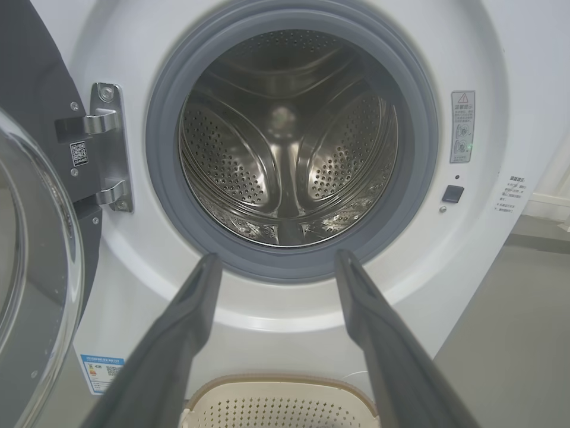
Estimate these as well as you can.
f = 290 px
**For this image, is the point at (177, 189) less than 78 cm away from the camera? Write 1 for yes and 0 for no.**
1

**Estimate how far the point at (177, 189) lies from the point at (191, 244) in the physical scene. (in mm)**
Approx. 80 mm.

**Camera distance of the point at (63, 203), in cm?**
Approx. 17.4 cm.

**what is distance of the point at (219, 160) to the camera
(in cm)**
Approx. 67.9 cm.

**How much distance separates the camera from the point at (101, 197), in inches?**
Approx. 12.1 in.

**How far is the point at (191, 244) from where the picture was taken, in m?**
Approx. 0.388 m.

